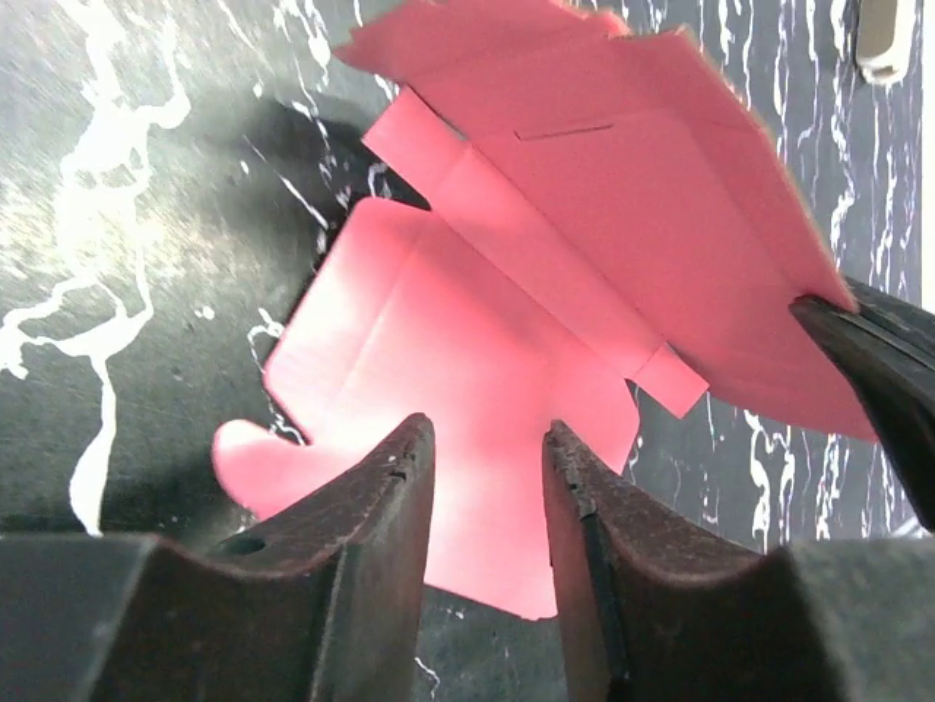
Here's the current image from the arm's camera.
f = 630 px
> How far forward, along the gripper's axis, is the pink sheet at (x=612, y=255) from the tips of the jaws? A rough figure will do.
About 8 centimetres
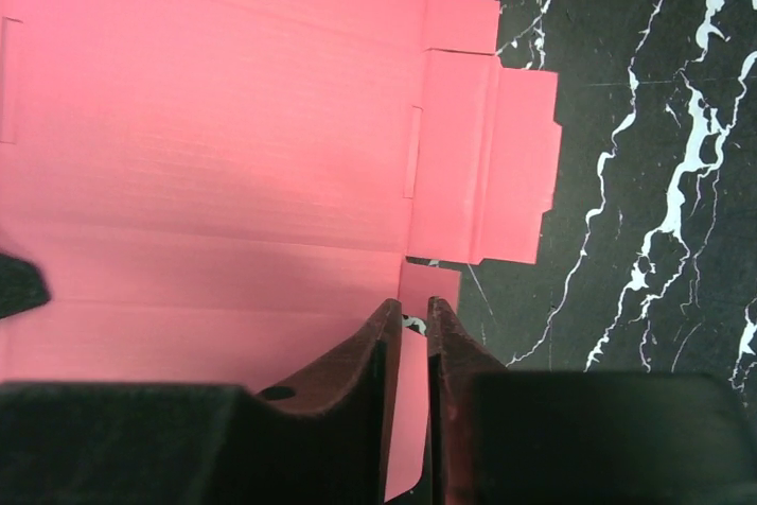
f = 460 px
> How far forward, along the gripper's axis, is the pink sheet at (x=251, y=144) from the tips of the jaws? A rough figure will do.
About 5 centimetres
